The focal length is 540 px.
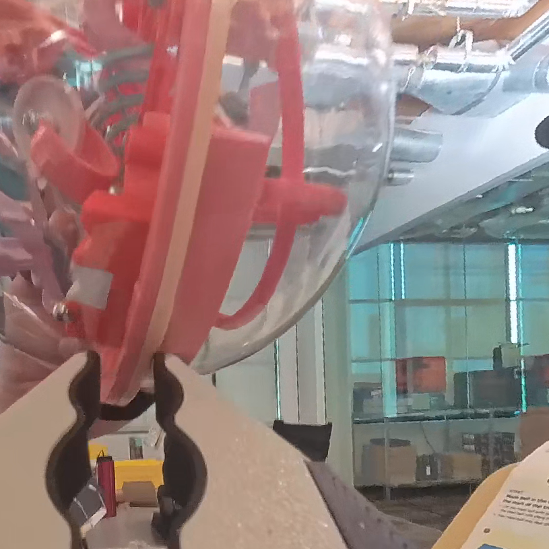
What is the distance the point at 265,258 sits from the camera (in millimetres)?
158

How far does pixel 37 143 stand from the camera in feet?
0.439

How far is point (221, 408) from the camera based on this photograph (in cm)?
10.5

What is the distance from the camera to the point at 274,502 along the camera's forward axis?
8.3 centimetres

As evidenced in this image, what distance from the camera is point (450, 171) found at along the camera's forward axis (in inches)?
181.36

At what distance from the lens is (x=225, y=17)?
12.4 centimetres

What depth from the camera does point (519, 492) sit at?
640 mm

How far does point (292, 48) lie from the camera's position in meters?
0.152

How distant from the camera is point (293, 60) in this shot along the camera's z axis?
5.98 inches
